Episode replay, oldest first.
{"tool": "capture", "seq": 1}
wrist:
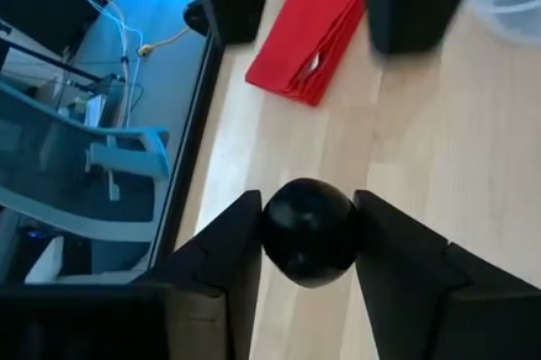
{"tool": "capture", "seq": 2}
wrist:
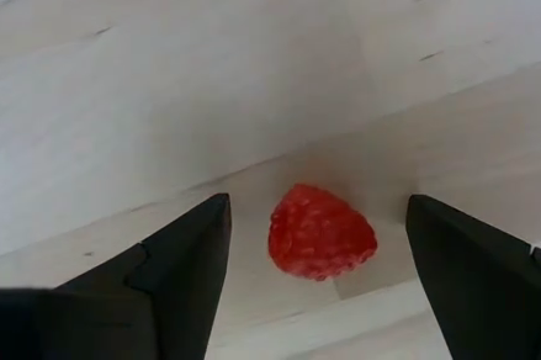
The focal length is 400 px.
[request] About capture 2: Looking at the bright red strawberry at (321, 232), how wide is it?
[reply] Approximately 2.6 centimetres.
